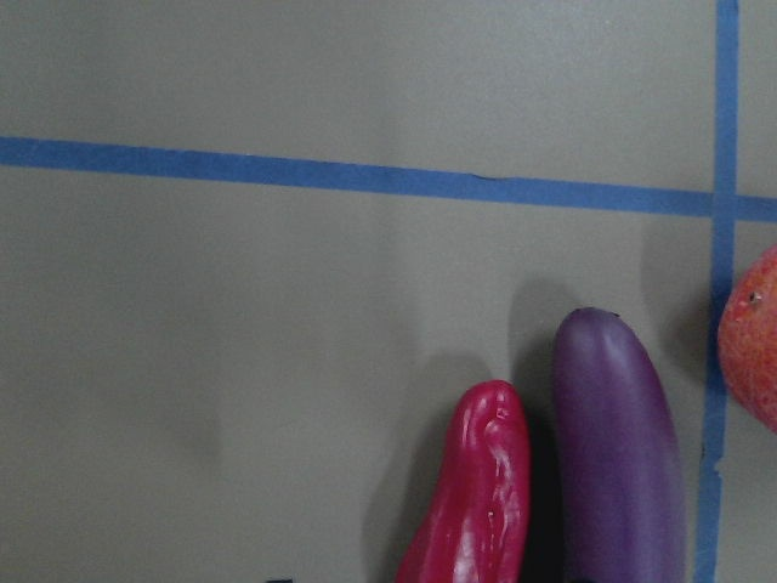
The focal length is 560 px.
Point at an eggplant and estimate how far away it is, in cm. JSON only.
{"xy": [619, 454], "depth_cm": 18.3}
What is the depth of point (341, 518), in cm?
20.7
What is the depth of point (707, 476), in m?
0.223
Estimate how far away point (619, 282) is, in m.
0.218
